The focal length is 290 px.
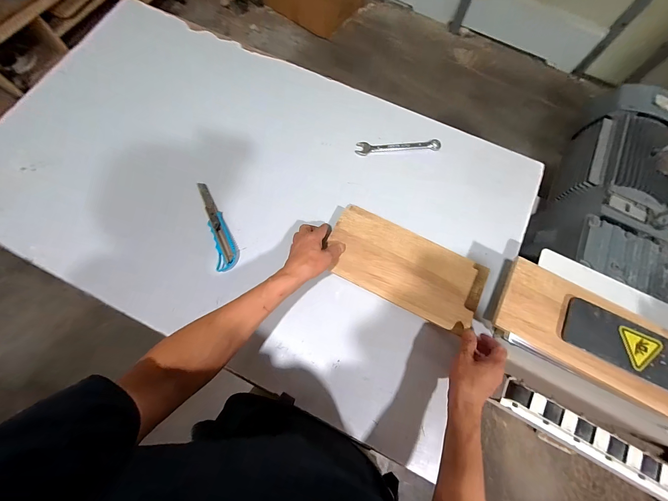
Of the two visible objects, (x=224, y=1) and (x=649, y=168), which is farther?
(x=224, y=1)

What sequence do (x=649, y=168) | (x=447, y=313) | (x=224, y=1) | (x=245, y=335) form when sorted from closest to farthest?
(x=245, y=335), (x=447, y=313), (x=649, y=168), (x=224, y=1)

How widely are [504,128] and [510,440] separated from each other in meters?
1.654

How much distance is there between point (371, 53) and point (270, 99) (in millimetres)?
1720

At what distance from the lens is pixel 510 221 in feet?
2.094

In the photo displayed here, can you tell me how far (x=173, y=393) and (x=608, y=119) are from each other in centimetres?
109.3

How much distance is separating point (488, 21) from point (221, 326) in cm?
260.9

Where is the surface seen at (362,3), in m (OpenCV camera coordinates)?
(0.211, -1.814, 2.112)

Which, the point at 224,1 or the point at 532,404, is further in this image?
the point at 224,1

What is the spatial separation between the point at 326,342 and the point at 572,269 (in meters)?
0.466

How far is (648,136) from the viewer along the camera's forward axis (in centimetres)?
68.2

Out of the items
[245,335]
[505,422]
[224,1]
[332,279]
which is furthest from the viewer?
[224,1]

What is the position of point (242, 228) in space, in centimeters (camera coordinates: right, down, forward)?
(-19.7, -4.8, 62.2)

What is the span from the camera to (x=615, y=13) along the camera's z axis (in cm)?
174.1

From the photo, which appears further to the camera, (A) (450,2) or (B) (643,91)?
(A) (450,2)

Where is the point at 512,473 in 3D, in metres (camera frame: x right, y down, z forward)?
(0.795, 0.997, 1.282)

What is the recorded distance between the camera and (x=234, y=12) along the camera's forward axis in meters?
1.963

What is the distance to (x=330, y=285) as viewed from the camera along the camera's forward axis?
571mm

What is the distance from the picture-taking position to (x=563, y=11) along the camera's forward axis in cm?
184.8

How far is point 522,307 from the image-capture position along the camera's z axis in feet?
1.530

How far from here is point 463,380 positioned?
0.425m

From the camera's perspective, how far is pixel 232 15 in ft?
6.643

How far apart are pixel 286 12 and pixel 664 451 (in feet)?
8.922
